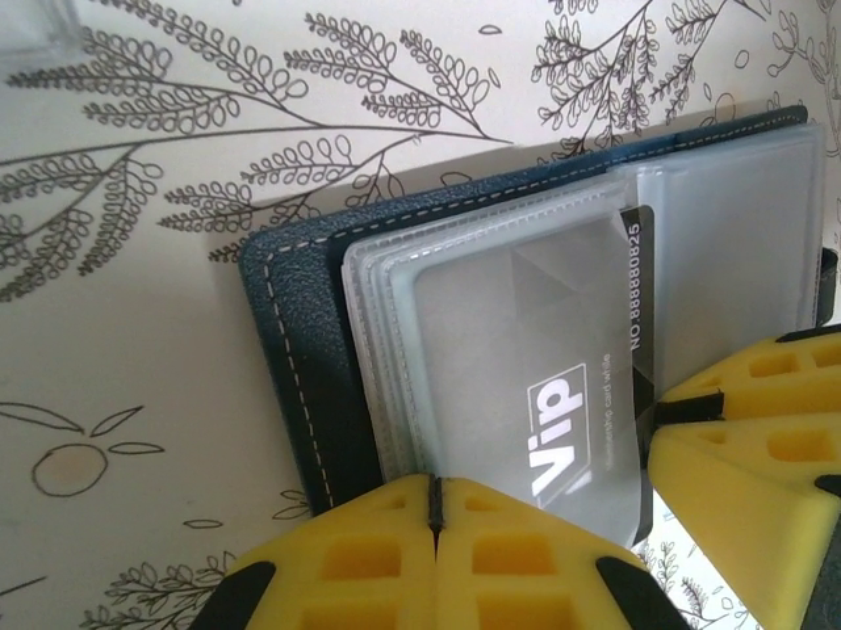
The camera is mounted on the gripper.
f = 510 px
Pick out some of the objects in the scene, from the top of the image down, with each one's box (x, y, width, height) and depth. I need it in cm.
clear plastic object: [615, 125, 209, 270], 12.4 cm
clear plastic object: [343, 177, 297, 368], 9.0 cm

